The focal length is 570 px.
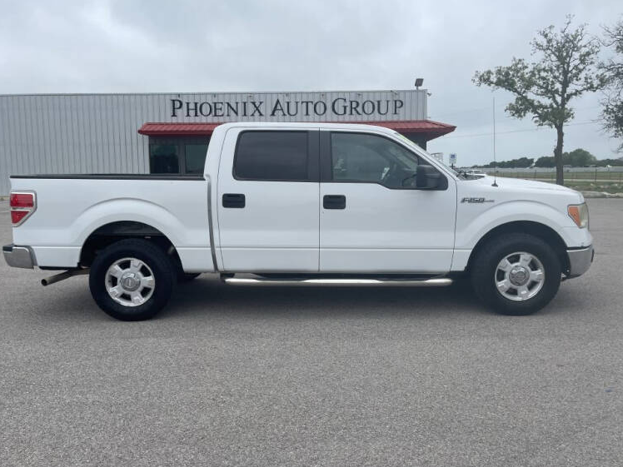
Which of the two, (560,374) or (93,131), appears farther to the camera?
(93,131)

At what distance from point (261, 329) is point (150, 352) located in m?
1.09

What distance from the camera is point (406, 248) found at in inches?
221

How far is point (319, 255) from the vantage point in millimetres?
5624

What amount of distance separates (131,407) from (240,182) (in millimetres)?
2620

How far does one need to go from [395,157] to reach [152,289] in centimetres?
275

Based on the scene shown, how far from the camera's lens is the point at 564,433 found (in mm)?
3219

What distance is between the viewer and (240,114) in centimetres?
2648

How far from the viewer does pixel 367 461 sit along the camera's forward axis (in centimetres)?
294

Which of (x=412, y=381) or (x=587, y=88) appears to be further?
(x=587, y=88)

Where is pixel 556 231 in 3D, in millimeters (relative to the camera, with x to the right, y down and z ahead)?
(2459, -17, 5684)

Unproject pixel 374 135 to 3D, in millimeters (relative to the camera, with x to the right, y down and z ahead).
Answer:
(633, -990, 5708)

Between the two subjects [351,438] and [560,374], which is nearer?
[351,438]

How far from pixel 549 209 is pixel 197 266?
3.57 m

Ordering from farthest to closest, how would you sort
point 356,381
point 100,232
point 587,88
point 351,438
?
point 587,88
point 100,232
point 356,381
point 351,438

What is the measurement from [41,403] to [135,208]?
2316 mm

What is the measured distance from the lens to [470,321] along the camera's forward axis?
18.2 ft

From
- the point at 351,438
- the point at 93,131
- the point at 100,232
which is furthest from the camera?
the point at 93,131

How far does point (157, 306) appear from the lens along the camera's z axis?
18.5ft

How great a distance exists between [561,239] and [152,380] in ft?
13.7

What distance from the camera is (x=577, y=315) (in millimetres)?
5786

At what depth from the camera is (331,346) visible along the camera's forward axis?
481 cm

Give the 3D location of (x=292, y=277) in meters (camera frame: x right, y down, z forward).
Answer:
(-0.19, 0.45, 5.72)
